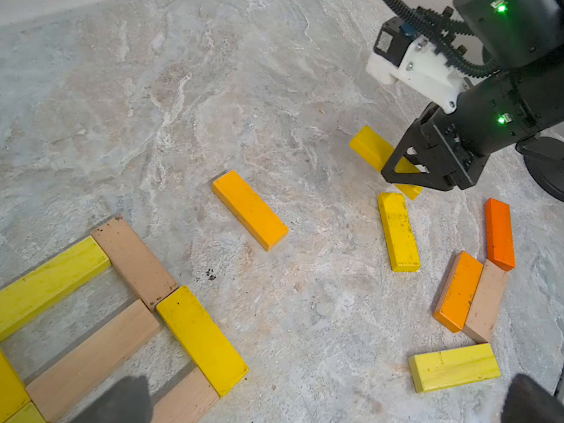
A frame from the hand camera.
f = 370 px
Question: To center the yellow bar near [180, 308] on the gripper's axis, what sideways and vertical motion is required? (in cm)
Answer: 12.3 cm left, 15.0 cm down

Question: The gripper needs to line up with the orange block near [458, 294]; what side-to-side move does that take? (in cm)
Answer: 14.2 cm right

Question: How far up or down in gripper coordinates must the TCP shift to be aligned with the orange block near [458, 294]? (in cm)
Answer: 20.0 cm down

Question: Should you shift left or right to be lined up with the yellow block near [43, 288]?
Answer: left

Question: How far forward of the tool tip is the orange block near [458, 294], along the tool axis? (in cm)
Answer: 23.9 cm

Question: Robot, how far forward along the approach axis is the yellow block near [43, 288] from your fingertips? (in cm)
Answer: 16.6 cm

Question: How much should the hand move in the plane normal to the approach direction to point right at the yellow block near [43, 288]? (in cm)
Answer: 22.6 cm left, 12.3 cm down

